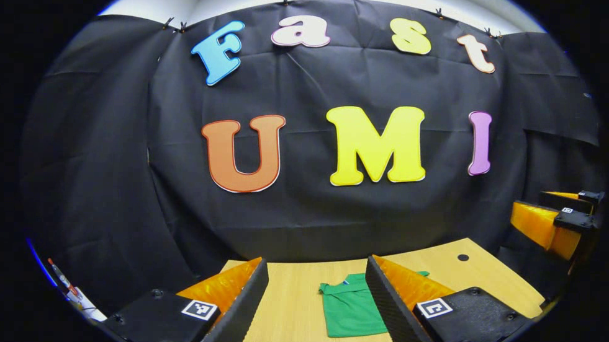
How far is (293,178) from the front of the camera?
62.6cm

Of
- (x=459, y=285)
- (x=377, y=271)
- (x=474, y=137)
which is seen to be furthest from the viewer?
(x=474, y=137)

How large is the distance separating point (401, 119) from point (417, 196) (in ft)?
1.010

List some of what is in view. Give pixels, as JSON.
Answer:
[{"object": "wooden table", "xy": [296, 337]}]

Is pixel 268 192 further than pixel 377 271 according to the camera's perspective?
Yes

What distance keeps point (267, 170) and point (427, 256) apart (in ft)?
2.374

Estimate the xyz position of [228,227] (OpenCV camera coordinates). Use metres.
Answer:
(-0.277, 0.223, 0.649)

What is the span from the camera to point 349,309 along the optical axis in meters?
0.434

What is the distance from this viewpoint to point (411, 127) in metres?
0.589

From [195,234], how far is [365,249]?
652 mm

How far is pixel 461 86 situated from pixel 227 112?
0.885m

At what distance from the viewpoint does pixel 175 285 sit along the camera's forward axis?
633 millimetres

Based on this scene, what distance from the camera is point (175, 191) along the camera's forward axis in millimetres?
617

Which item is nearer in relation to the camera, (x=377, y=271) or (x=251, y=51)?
(x=377, y=271)

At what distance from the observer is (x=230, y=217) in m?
0.639

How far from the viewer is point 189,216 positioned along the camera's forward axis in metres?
0.635

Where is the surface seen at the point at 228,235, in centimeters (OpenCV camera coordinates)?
(-28.4, 26.2, 65.6)

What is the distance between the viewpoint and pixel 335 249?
66.4cm
